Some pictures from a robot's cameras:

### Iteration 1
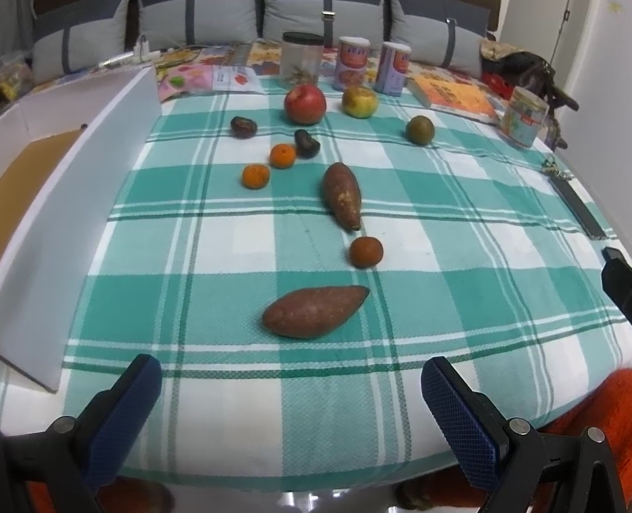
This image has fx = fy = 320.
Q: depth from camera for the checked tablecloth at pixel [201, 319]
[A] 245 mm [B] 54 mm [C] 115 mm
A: [A]

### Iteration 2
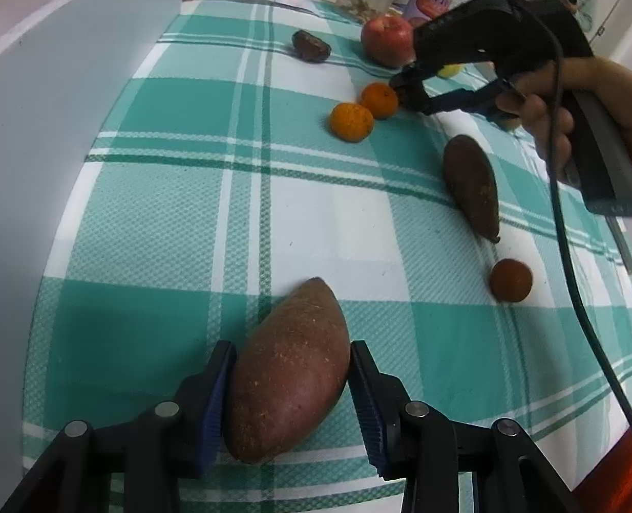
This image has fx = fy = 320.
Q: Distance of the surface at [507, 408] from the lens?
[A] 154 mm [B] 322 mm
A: [A]

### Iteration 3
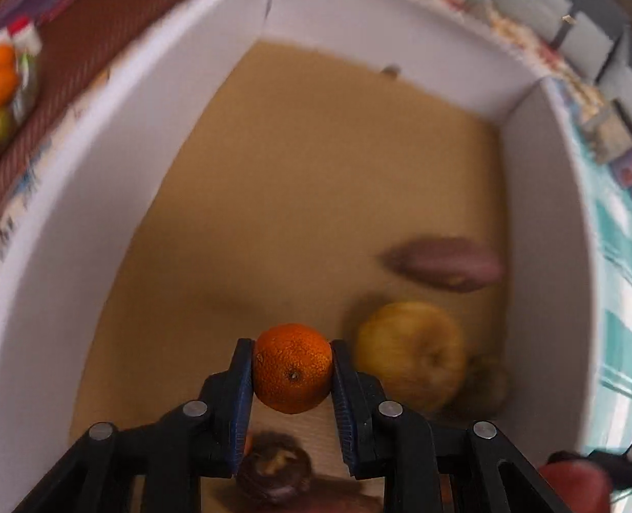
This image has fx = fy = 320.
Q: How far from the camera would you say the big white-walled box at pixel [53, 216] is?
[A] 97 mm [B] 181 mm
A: [A]
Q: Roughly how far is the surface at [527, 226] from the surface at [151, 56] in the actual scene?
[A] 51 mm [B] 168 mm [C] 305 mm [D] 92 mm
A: [C]
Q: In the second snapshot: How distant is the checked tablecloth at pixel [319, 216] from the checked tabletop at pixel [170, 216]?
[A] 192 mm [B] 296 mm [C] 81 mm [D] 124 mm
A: [C]
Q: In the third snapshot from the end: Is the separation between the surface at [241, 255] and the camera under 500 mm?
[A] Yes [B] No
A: [A]
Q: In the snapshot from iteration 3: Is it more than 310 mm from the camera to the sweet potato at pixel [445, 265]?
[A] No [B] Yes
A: [A]
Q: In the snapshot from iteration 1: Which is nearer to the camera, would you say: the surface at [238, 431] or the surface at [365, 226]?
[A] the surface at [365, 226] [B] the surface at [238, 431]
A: [B]
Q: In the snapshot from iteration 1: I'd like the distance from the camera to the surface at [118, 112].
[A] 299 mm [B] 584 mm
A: [A]
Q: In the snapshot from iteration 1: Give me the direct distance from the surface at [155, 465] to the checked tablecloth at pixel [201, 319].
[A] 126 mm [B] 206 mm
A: [A]
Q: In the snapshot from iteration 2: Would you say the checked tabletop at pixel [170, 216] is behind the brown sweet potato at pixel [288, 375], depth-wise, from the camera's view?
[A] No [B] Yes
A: [B]
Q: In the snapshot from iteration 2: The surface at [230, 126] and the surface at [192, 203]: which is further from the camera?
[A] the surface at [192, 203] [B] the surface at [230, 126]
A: [B]
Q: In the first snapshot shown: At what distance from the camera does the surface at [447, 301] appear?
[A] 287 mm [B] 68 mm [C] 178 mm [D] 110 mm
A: [A]
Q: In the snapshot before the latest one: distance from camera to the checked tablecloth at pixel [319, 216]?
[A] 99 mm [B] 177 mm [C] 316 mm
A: [B]
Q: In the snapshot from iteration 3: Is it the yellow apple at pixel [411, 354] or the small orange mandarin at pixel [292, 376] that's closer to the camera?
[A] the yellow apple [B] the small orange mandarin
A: [B]
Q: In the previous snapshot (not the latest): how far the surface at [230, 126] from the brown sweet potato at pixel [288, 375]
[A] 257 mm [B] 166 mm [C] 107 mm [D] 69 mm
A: [B]
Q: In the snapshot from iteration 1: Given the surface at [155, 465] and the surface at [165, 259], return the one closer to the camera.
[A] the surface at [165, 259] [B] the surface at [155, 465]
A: [B]
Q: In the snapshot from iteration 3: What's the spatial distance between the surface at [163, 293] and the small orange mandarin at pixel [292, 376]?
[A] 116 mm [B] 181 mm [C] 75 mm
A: [A]
